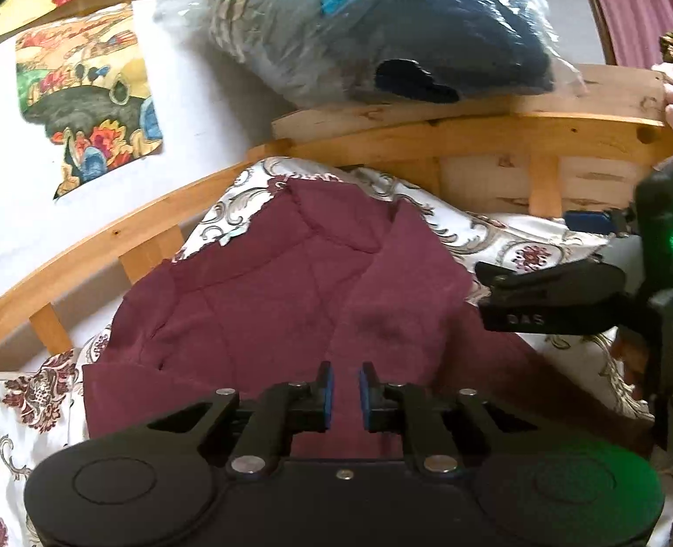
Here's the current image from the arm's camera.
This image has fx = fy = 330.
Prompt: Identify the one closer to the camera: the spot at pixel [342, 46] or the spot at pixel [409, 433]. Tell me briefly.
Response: The spot at pixel [409, 433], by the look of it.

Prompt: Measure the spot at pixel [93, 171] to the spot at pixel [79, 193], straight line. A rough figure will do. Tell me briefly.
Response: Somewhere around 47 mm.

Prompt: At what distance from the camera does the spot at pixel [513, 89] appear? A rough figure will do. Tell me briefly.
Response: 250 mm from the camera.

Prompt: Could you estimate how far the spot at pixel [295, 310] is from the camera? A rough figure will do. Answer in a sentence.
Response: That's 331 mm.

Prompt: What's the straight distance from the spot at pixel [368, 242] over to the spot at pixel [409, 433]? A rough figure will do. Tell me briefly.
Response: Somewhere around 338 mm.

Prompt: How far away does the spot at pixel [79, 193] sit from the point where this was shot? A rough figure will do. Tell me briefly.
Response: Approximately 441 mm.

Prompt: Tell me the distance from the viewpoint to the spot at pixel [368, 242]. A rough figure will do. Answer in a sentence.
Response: It's 399 mm away.

